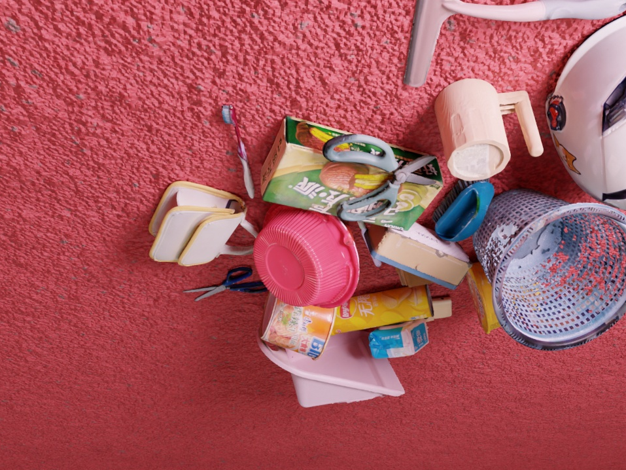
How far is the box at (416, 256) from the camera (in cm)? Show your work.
Edge pixels: (362, 231), (469, 268)
Actual size parallel to the image plane ≈ 18.5 cm
Size in the image = √((469 - 362)² + (268 - 231)²) = 113 px
Focal length ≈ 600 px
Depth = focal length · actual size / size in the image = 600 · 18.5 / 113 = 98.2 cm
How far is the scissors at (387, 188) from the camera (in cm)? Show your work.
Edge pixels: (325, 157), (435, 157)
Actual size parallel to the image plane ≈ 14.6 cm
Size in the image = 435 - 325 = 110 px
Depth = focal length · actual size / size in the image = 600 · 14.6 / 110 = 79.6 cm
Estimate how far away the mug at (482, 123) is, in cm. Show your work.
Edge pixels: (463, 79), (490, 177)
Actual size parallel to the image plane ≈ 13.0 cm
Size in the image = √((490 - 463)² + (177 - 79)²) = 102 px
Depth = focal length · actual size / size in the image = 600 · 13.0 / 102 = 76.5 cm
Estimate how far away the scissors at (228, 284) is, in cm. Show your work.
Edge pixels: (183, 291), (261, 281)
Actual size parallel to the image plane ≈ 14.9 cm
Size in the image = √((261 - 183)² + (291 - 281)²) = 79 px
Depth = focal length · actual size / size in the image = 600 · 14.9 / 79 = 113.2 cm
